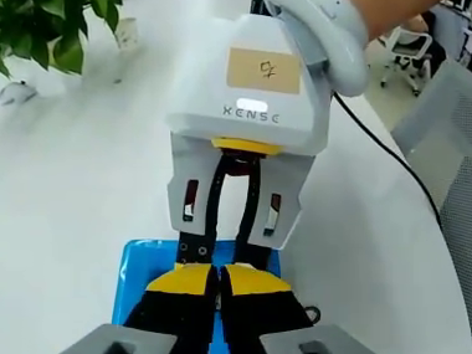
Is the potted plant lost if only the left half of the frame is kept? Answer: no
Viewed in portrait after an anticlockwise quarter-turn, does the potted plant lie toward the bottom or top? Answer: bottom
